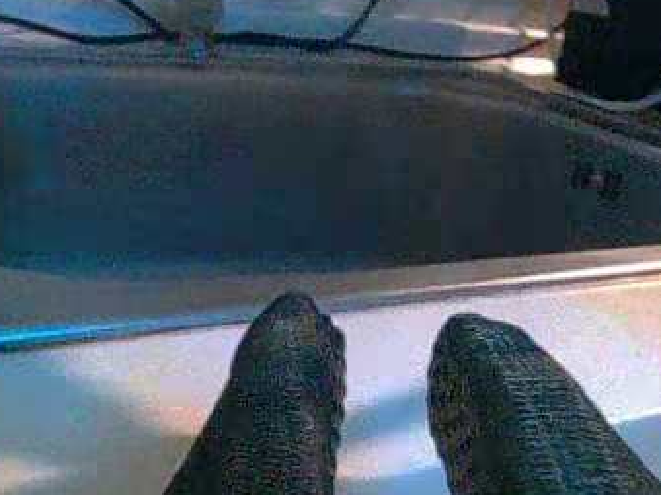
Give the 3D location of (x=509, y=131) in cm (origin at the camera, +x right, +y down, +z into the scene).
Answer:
(13.8, -8.9, 61.9)

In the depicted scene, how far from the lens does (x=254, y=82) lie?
1.920ft

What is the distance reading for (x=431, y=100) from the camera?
635mm

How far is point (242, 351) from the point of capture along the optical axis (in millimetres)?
90

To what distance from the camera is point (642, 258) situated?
295 mm

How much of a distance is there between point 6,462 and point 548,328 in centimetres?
15.5

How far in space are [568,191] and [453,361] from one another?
0.516 m

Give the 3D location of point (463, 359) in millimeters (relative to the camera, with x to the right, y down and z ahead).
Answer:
(15, 13, 88)

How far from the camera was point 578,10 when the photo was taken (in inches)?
26.04

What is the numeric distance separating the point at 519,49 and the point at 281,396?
75.1cm

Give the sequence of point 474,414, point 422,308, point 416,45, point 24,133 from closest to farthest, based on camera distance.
point 474,414 → point 422,308 → point 24,133 → point 416,45

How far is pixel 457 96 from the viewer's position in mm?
637

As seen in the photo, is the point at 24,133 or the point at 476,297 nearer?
the point at 476,297

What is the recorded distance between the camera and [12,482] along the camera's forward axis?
0.441 ft

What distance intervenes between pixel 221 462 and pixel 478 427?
0.082 feet

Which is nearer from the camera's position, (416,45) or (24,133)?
(24,133)

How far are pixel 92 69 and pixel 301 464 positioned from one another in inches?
19.98

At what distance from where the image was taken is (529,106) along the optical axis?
621 millimetres

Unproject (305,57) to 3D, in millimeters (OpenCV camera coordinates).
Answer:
(-22, -154, 652)

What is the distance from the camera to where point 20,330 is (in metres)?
0.175

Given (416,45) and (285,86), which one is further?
(416,45)

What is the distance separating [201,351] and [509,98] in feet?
1.672

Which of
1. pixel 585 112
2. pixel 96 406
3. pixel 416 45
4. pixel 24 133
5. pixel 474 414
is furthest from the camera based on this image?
pixel 416 45
